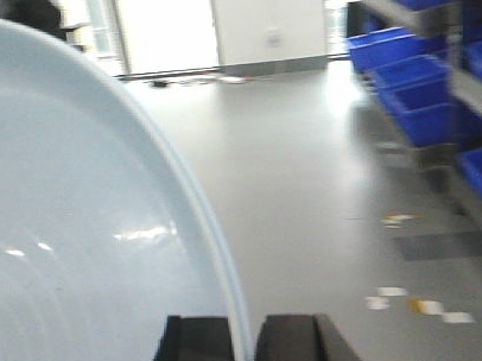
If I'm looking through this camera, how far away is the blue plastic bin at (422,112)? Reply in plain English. 234.7 centimetres.
